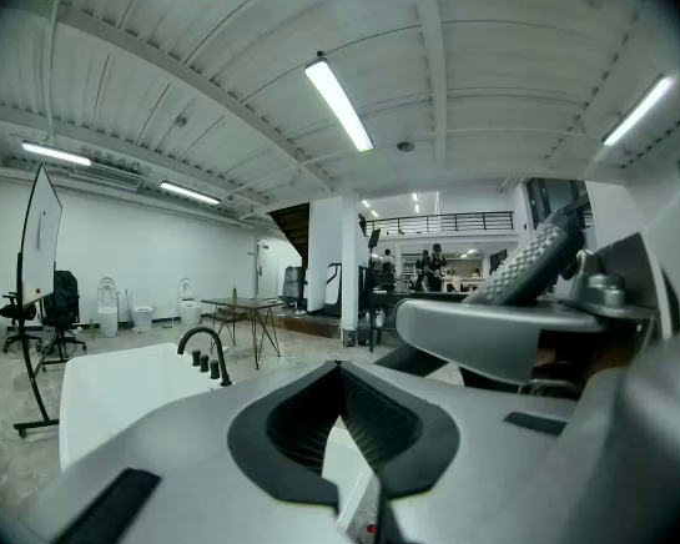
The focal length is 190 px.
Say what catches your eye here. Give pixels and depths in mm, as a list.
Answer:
- faucet (204,363): 809 mm

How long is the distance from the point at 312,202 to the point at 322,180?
31.49 inches

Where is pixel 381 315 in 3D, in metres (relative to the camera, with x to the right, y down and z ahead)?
(0.644, 0.675, 2.888)

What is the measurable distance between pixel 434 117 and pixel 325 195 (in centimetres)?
236.2

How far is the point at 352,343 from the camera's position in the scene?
2979 mm

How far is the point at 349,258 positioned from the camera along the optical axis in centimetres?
318.9

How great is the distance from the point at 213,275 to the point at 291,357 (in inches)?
139.65

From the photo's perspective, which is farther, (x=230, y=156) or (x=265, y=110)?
(x=230, y=156)

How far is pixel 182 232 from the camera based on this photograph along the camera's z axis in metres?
3.719

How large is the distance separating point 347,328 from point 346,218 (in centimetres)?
188.2

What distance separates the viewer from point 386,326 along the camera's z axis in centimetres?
283.4

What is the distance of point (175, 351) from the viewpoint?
0.974 metres

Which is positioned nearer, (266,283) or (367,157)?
(367,157)

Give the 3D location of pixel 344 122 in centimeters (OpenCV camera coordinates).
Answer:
(5.7, -150.0, 160.2)

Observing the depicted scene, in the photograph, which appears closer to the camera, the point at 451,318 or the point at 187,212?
the point at 451,318

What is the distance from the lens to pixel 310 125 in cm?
200.5

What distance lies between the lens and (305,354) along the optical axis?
2.578 meters

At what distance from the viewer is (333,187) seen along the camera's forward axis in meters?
3.423
